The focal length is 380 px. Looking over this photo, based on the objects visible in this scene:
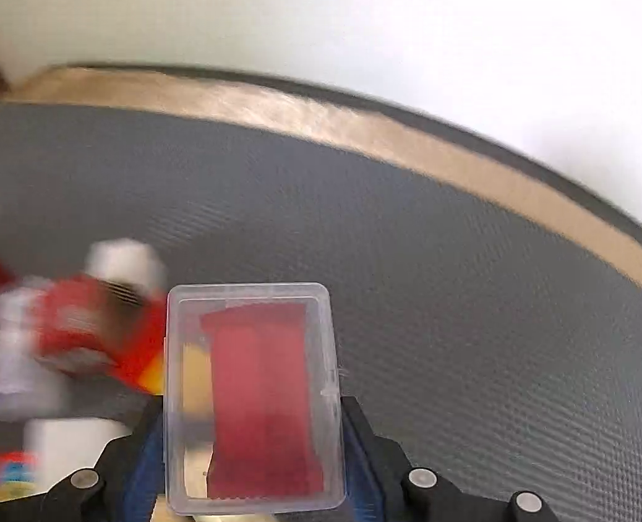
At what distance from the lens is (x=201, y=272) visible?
25.7 cm

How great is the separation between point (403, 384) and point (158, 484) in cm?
16.8

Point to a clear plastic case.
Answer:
(255,394)

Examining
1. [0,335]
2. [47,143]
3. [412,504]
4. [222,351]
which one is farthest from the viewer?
[47,143]

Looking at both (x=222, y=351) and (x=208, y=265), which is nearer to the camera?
(x=222, y=351)

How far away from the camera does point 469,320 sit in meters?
0.240

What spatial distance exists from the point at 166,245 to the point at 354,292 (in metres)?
0.142

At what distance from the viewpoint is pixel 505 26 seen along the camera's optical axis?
0.264m

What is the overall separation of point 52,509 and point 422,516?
0.248 feet

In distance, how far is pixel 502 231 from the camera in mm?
277

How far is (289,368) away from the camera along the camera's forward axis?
0.336 feet

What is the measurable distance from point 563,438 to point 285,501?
21.2 cm

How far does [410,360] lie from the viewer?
226mm

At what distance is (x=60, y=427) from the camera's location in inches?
6.09

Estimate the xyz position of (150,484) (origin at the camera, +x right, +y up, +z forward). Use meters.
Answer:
(-0.040, -0.054, 0.075)

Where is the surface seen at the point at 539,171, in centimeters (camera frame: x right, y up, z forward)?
(22.6, 9.6, 33.8)

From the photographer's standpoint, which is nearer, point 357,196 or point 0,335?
point 0,335

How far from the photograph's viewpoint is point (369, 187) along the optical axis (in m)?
0.296
